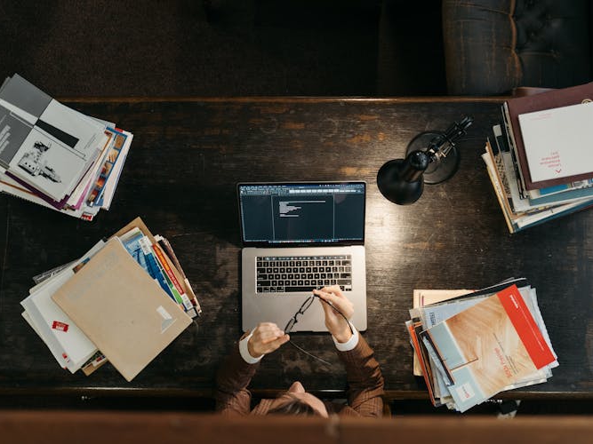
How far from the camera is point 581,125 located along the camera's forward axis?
1.33 meters

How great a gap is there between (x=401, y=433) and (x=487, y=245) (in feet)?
3.40

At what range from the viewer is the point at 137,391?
1420mm

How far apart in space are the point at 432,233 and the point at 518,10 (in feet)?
3.44

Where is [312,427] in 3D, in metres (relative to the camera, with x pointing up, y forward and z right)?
(-0.23, 0.55, 0.02)

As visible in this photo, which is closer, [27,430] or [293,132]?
[27,430]

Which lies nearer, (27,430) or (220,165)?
(27,430)

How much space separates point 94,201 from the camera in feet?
4.84

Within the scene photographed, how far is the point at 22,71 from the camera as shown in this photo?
94.0 inches

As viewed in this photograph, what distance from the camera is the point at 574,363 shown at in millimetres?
1417

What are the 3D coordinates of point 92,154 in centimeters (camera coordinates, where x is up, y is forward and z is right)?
(20, 142, -59)

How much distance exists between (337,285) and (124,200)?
70 centimetres

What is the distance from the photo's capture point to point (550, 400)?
2.08m

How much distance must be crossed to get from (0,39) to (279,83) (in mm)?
1398

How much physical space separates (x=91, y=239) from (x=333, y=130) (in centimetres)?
82

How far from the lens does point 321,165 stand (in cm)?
151

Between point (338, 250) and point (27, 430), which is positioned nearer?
point (27, 430)

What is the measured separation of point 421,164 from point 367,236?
1.01 ft

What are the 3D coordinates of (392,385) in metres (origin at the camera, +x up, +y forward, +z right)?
(-0.48, 1.42, 0.28)

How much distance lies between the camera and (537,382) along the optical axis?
1.38m

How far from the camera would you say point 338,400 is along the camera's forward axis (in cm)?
156
